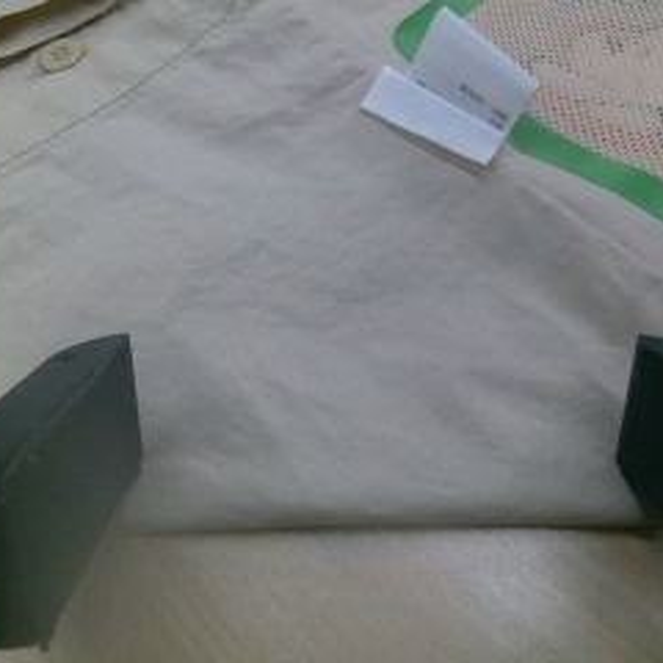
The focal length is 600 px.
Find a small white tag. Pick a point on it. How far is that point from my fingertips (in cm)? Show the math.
Where the fingertips would meet: at (372, 365), depth ≈ 11.2 cm
Small white tag: at (473, 89), depth ≈ 12.1 cm
Forward = object depth − fingertip depth = 12.1 − 11.2 = 0.9 cm
Right of the fingertips ≈ 2.1 cm
Down from the fingertips ≈ -5.5 cm
Distance = √(forward² + right² + down²) = √(0.9² + 2.1² + (-5.5)²) = 6.0 cm
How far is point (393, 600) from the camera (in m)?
0.088
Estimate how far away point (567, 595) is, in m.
0.088
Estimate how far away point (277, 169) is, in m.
0.127
